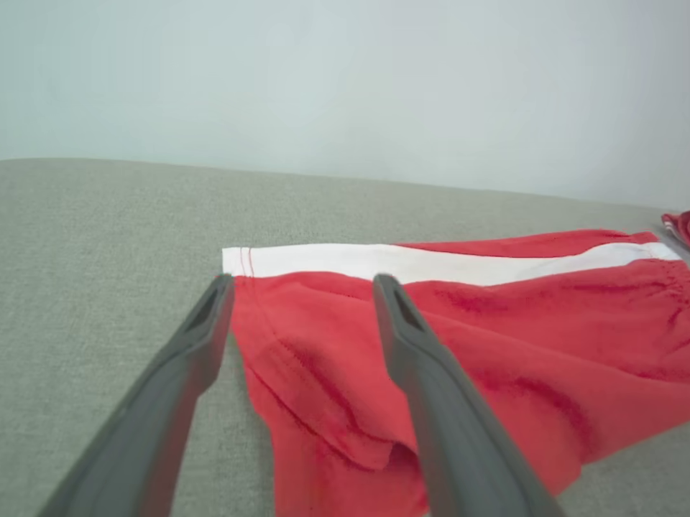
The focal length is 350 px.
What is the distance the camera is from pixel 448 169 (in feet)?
1.93

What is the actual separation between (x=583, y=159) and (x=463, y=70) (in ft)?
0.96

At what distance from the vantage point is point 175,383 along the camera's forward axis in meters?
0.07

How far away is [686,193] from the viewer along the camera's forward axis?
2.436ft

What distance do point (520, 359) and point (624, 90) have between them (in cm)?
60.3

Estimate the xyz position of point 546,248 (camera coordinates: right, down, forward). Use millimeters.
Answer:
(146, -7, 273)

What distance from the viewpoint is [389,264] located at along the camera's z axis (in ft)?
0.77

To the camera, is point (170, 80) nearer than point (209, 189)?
No

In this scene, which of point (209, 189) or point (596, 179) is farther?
point (596, 179)

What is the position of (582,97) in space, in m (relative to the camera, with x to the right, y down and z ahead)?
(0.357, -0.244, 0.555)

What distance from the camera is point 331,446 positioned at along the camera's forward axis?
0.14m

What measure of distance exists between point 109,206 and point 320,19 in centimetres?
33.3

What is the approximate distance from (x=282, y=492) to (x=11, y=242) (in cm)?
23.5

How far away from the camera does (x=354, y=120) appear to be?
1.640 ft

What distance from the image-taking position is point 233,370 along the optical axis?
0.17 m

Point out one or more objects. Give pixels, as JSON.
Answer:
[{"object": "shorts", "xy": [523, 338]}]

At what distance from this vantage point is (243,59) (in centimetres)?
41.6

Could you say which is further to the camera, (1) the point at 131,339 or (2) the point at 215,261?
(2) the point at 215,261
